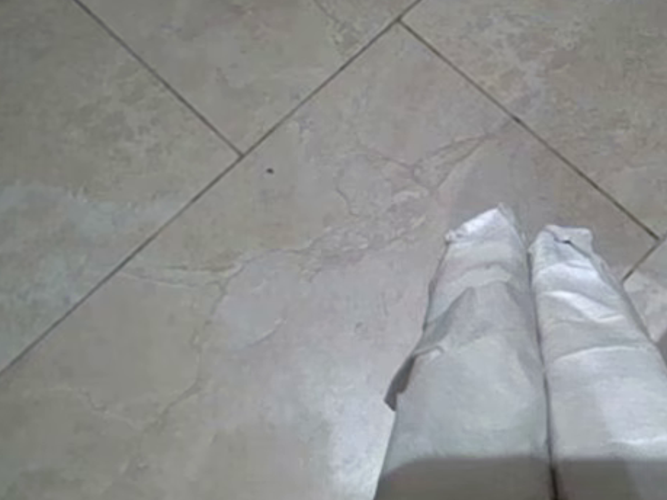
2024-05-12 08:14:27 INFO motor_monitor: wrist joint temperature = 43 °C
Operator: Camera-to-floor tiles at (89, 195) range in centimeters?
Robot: 90.1 centimetres
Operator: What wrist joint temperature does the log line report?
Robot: 43 °C
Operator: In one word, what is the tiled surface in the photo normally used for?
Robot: Walking
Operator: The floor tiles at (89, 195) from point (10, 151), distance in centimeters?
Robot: 9.1 centimetres
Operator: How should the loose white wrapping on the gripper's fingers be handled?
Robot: Handle it gently so that it doesn't tear or slip off.
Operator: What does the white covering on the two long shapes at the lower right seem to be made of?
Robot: Thin paper-like or fabric material
